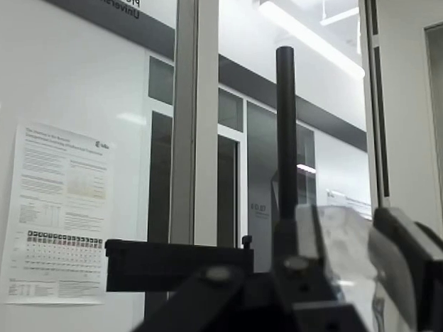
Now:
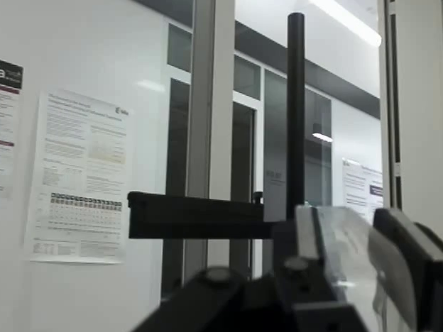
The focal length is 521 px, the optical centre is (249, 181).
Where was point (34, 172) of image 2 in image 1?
[10, 209]
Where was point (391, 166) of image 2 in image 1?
[380, 199]
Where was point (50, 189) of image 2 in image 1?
[27, 227]
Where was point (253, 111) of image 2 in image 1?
[236, 143]
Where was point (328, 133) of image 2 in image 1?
[311, 164]
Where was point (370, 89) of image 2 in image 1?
[355, 122]
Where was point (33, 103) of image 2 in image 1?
[9, 138]
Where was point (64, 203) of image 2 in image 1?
[42, 242]
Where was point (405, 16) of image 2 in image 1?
[388, 49]
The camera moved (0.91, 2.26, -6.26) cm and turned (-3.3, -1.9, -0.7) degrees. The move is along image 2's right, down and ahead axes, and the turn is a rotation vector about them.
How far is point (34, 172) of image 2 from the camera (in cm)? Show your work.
In image 1: (10, 209)
Lens distortion: small
Without the rotation = (10, 209) rotated by (3.3, 1.9, 0.7) degrees = (31, 176)
Disparity in y = 176 - 172 = 4 px, too small to triangulate
Estimated depth ~ 246.6 cm
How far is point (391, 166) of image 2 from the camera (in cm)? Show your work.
In image 1: (380, 199)
Lens distortion: small
Without the rotation = (380, 199) rotated by (3.3, 1.9, 0.7) degrees = (398, 171)
Disparity in x = 398 - 391 = 7 px, too small to triangulate
Estimated depth ~ 229.3 cm
